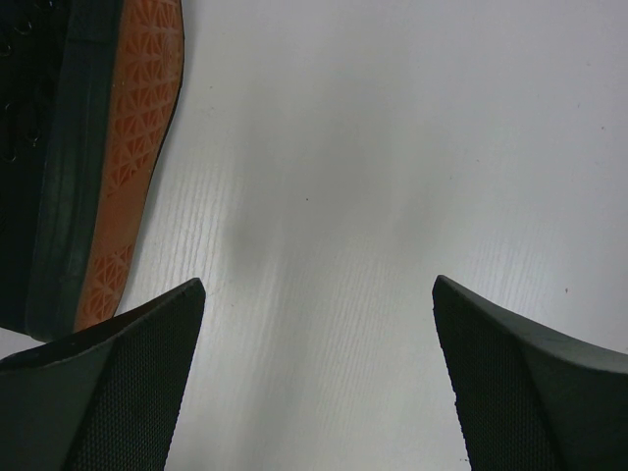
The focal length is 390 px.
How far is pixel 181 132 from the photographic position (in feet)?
0.870

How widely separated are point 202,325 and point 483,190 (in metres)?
0.237

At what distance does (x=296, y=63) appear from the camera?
273 mm

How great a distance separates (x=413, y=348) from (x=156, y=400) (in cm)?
23.4

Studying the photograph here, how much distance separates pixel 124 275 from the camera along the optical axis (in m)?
0.251

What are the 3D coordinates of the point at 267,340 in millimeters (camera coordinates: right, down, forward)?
(-39, 76, 285)

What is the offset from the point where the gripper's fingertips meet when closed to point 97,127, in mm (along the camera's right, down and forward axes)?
(-103, -71, 31)

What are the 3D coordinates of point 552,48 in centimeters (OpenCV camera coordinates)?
(18.6, -15.0, 30.3)

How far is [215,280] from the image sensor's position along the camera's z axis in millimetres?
276

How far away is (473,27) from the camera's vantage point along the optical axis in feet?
0.955

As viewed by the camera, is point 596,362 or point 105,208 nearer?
point 596,362

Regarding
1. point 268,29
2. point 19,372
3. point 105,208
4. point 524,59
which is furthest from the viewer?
point 524,59

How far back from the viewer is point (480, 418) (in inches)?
4.10

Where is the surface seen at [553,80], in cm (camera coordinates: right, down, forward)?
(18.8, -12.5, 30.5)

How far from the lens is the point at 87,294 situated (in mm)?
210

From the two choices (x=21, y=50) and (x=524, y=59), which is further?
(x=524, y=59)

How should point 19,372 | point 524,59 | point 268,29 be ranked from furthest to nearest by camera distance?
point 524,59 → point 268,29 → point 19,372

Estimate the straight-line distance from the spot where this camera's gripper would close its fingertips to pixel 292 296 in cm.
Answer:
14.0

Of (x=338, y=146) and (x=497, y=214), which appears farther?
(x=497, y=214)

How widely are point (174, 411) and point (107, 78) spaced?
14.9 cm

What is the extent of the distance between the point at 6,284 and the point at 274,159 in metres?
0.177

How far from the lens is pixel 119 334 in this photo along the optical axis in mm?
90

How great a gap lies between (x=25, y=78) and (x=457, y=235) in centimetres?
29.6

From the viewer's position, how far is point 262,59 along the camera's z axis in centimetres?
26.9

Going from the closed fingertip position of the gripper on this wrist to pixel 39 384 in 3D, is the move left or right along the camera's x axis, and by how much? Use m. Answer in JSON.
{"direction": "left", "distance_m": 0.045}

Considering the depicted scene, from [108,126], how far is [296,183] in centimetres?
12.9

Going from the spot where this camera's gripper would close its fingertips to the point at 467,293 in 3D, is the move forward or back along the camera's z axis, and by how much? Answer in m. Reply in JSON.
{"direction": "back", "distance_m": 0.027}
